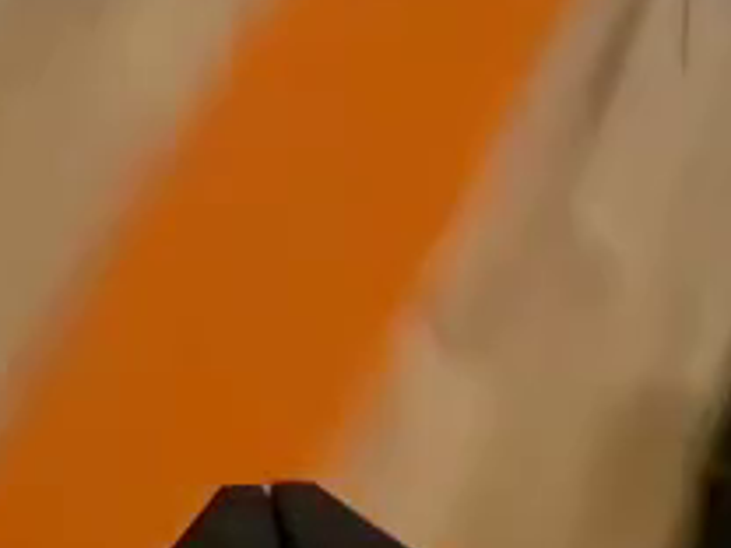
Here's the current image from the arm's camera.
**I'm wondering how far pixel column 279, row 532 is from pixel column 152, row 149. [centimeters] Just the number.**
25.8

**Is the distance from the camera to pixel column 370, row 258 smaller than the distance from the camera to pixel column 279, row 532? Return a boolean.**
False

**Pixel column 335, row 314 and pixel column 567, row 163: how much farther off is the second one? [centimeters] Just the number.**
7.6

